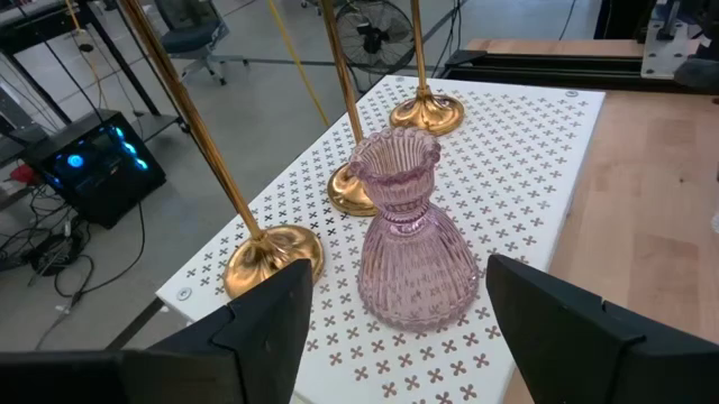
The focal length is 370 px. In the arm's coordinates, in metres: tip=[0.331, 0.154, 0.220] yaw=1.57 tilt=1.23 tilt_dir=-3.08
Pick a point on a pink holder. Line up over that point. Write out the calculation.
Pink holder: pixel (410, 241)
Spot straight below the gripper: (421, 394)
Offset right in the image ≈ 0.005 m (measured parallel to the ground, though from here the point appears left of the landing spot)
Offset up in the image ≈ 0.046 m
Image right, in the arm's axes = (cos(yaw), sin(yaw)) = (cos(1.57), sin(1.57)) = (0.001, 1.000)
Image up, in the arm's axes = (-sin(yaw), cos(yaw)) = (-1.000, 0.001)
Move = offset right * image right + offset up * image up = 0.005 * (0.001, 1.000) + 0.046 * (-1.000, 0.001) = (-0.046, 0.005) m
New position = tip + move = (0.331, 0.154) + (-0.046, 0.005) = (0.285, 0.159) m
Distance to move = sqrt((-0.046)^2 + 0.005^2) = 0.046 m
Lined up before the move (within 0.02 m)? 0.046 >= 0.02, so no
